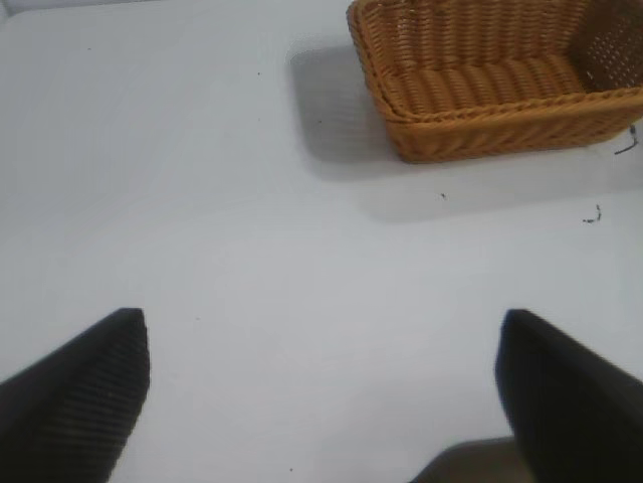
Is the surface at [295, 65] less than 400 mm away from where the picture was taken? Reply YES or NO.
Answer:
NO.
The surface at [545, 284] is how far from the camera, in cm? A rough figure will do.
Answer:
38
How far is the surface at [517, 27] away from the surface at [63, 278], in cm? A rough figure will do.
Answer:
46
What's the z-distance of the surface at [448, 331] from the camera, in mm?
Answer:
355
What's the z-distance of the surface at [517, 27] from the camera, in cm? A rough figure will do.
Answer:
50
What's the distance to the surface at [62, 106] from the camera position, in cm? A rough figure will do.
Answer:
50
